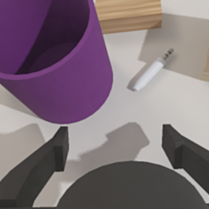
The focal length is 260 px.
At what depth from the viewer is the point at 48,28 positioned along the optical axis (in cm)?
21.9

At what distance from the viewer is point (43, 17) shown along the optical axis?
207 millimetres

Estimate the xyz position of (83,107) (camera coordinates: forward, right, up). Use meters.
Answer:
(0.196, -0.015, -0.002)

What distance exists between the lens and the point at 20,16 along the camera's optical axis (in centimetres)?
19.7

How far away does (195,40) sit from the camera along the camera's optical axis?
0.735ft

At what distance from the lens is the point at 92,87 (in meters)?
0.183

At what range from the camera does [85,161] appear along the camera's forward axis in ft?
0.657

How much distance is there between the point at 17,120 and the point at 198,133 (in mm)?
146

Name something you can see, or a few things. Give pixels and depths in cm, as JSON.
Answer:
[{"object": "plug", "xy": [151, 71], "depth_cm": 21.1}, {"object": "mug", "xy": [39, 40], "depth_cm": 22.6}, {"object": "block", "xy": [129, 11], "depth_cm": 22.3}]

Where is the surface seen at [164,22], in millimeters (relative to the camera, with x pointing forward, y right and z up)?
(236, 54, 73)

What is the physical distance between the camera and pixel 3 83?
155 mm

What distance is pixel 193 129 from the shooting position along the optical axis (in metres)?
0.196
